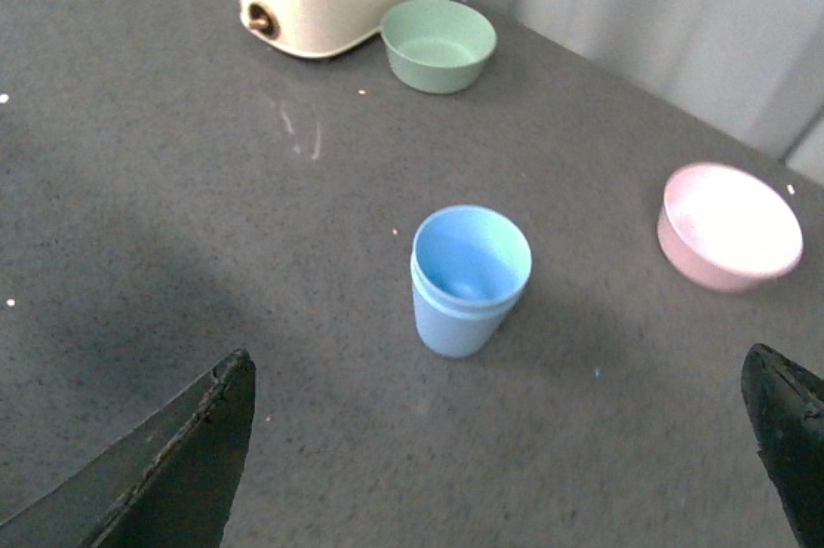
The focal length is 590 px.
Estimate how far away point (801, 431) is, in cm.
8.5
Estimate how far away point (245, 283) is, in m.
0.449
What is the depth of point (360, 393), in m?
0.408
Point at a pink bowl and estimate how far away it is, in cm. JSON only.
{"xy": [729, 225], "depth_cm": 54.4}
